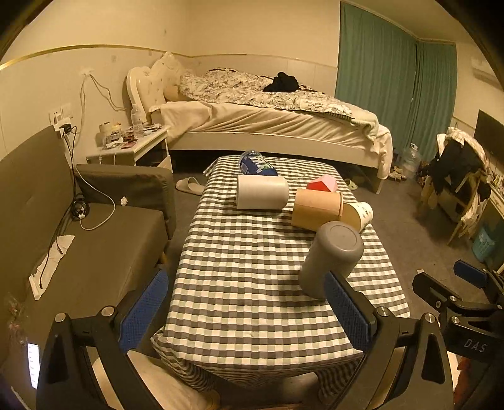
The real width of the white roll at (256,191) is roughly 7 cm.
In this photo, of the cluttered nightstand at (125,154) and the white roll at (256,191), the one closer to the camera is the white roll.
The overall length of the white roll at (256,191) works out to 10 cm.
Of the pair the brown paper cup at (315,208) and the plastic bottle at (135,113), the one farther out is the plastic bottle.
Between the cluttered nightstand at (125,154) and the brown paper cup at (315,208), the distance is 94 cm.
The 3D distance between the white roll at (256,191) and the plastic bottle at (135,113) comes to 97 cm.
